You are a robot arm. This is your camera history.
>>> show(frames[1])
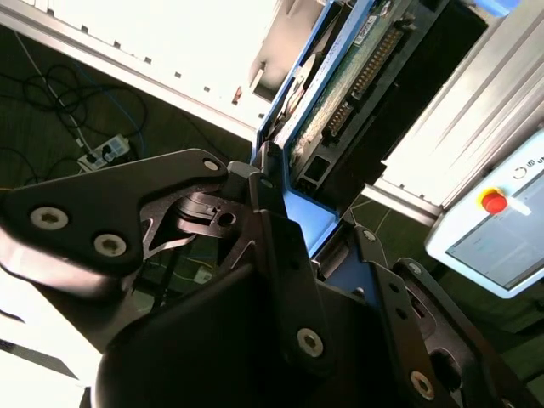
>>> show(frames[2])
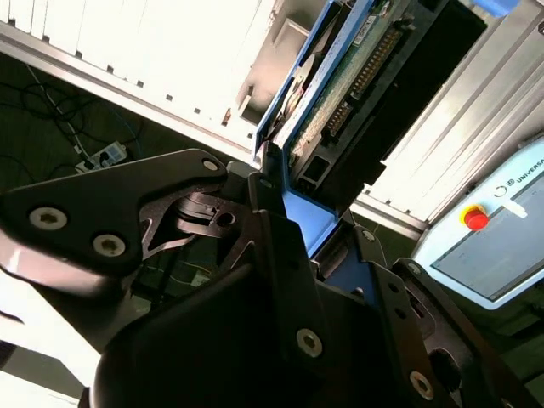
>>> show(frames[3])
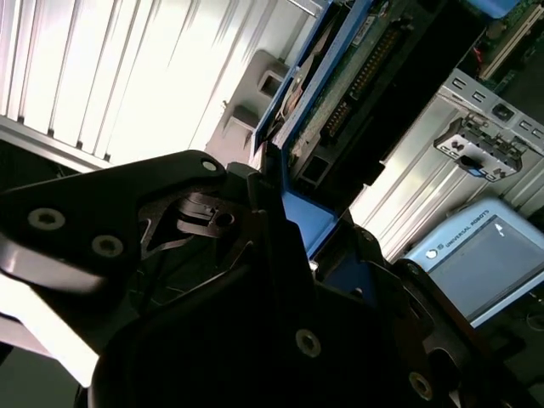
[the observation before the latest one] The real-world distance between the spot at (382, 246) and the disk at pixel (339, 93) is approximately 167.8 cm.
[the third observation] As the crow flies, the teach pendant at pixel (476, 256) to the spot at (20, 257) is 62.1 cm.
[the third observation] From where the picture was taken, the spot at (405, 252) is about 57.0 cm away.
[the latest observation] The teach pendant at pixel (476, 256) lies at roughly 54.5 cm from the camera.
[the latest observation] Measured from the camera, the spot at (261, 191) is 11.2 cm away.
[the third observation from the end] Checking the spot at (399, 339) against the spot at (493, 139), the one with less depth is the spot at (399, 339).
